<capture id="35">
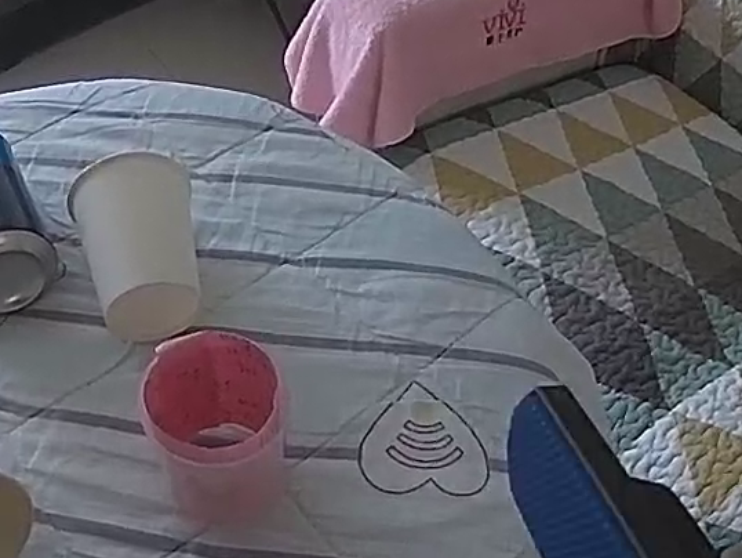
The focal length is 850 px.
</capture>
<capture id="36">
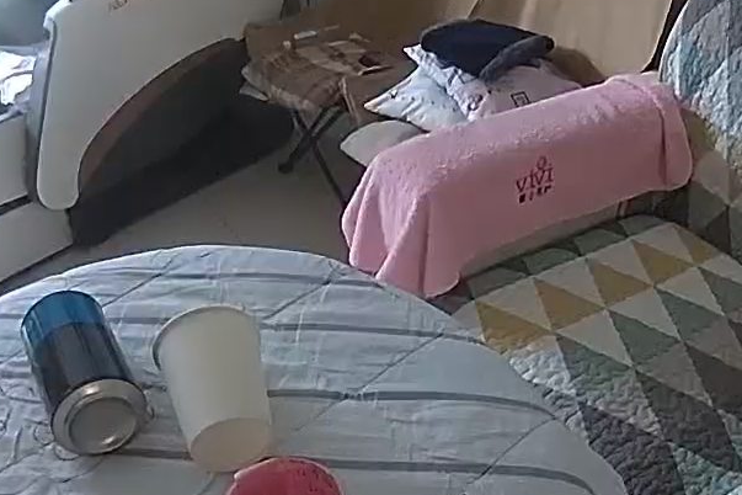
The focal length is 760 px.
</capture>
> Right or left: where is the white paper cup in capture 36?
Left
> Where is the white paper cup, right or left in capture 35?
Left
